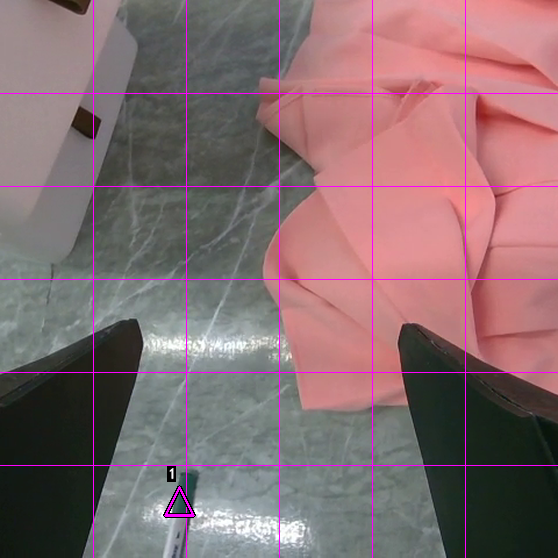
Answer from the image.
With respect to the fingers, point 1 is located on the left.
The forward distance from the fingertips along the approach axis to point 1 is 0.9 centimeters.
